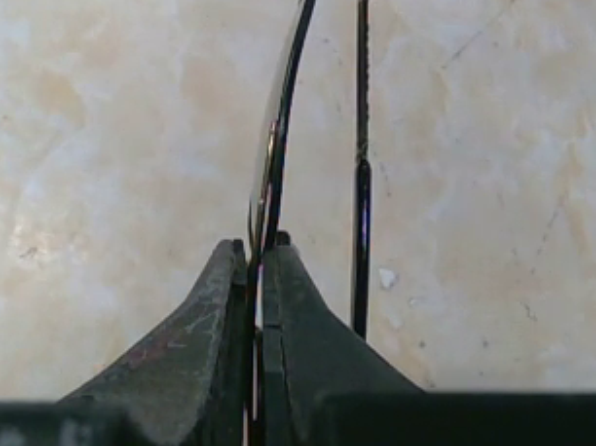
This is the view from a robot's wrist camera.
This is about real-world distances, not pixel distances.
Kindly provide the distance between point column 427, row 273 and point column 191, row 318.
They're about 215 millimetres apart.
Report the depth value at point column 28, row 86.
267 millimetres from the camera.
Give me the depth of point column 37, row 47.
269 millimetres, roughly.
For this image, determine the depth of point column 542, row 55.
That's 336 millimetres.
